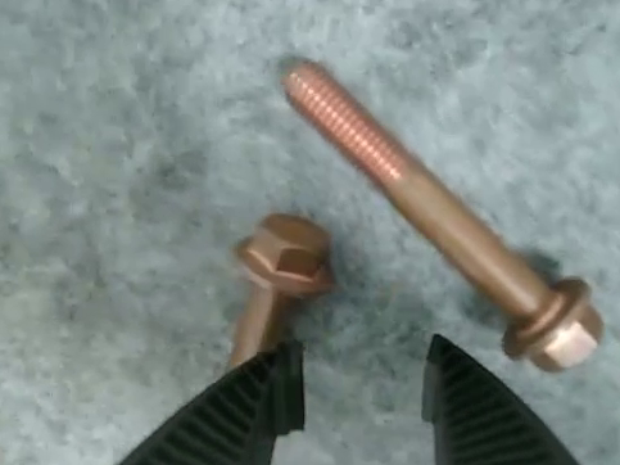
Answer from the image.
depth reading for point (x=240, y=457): 3.7 in
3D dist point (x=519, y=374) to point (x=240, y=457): 3.7 in
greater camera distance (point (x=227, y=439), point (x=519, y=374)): point (x=519, y=374)
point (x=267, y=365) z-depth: 4.7 in
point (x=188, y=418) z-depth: 4.0 in
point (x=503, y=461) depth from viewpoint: 3.2 in
